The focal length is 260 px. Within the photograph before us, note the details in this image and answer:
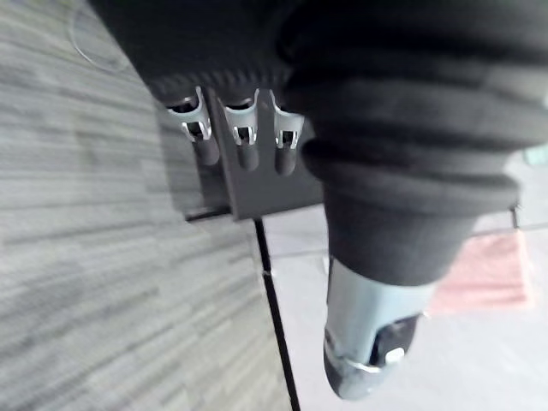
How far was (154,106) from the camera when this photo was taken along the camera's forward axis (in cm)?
84.6

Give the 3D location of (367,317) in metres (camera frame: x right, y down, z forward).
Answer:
(0.028, 0.033, 0.084)

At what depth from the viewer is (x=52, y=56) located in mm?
623

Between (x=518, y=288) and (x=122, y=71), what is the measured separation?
4.401 ft

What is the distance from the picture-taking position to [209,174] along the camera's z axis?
39.52 inches

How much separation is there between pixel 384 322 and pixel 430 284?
1.9 cm

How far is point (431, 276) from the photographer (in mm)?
76

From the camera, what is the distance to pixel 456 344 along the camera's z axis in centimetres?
90.3

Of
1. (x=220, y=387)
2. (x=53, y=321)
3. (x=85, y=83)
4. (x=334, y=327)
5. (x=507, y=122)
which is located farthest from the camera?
(x=220, y=387)

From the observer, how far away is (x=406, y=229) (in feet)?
0.208

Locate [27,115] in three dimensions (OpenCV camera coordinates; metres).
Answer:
(-0.556, -0.218, 0.567)

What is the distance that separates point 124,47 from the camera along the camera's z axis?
0.072 meters

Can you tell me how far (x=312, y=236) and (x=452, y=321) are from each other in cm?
59.1

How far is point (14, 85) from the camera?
0.554 m

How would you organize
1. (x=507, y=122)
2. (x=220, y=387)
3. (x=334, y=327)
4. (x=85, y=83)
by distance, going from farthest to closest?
(x=220, y=387) > (x=85, y=83) > (x=334, y=327) > (x=507, y=122)

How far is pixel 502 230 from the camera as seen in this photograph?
0.809 meters

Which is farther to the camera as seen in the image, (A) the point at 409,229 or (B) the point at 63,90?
(B) the point at 63,90

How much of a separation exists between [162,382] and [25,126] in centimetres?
71.2

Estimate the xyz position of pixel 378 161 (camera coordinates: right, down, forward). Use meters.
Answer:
(0.021, -0.011, 0.055)

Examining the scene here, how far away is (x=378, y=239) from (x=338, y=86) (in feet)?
0.127

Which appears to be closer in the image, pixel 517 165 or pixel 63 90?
pixel 63 90

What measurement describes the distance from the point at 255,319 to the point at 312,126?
1.123 m
